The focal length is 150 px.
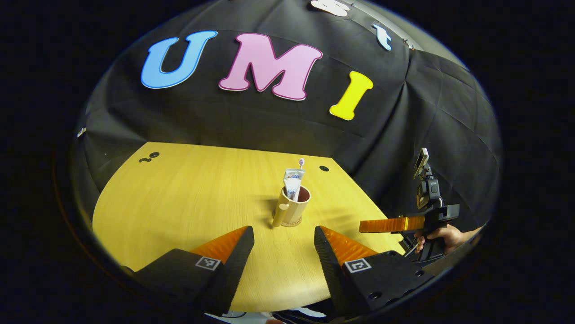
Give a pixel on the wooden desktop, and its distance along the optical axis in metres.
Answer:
[188,202], 0.324 metres

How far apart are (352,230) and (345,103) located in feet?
1.999

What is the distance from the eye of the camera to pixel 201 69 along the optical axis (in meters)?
0.358

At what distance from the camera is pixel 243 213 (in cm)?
36.0

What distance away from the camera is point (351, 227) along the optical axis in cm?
39.8

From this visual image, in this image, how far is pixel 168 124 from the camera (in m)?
0.473

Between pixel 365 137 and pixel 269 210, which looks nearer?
pixel 269 210

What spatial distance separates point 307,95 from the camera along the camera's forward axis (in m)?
0.545

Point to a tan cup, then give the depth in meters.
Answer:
(293,205), 0.326 meters

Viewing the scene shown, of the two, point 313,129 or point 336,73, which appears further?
point 313,129

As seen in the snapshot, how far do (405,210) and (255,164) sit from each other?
0.933 metres

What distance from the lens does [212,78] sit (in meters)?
0.402

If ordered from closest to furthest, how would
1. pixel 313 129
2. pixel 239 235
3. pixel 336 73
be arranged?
pixel 239 235
pixel 336 73
pixel 313 129

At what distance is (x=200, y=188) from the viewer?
1.270 feet

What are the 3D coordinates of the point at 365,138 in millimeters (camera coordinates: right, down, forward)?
(476, -187, 766)

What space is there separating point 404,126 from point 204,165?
1106mm

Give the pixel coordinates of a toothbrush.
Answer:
[301,162]

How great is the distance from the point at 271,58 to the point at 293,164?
1.780 ft

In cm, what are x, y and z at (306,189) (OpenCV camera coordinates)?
(5.1, 7.2, 37.3)

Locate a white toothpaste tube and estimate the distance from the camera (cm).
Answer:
(293,180), 33.9 cm

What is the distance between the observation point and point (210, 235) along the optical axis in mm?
266
